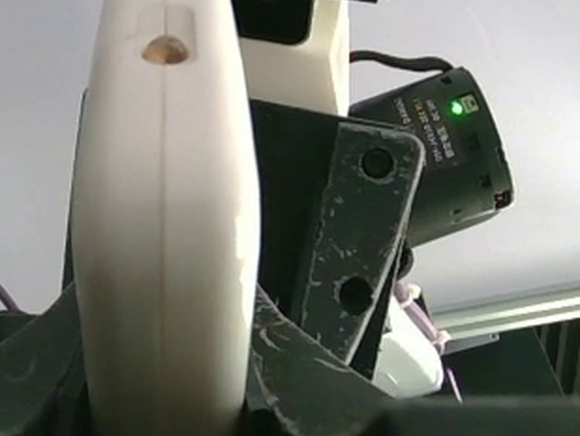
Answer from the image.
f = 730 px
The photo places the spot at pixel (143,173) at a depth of 6cm.
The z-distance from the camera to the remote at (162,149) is 6cm.
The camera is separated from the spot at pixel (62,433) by 7cm.
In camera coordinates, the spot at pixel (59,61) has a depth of 66cm.
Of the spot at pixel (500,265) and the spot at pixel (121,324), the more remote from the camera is the spot at pixel (500,265).
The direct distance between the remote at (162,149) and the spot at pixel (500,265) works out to 87cm.
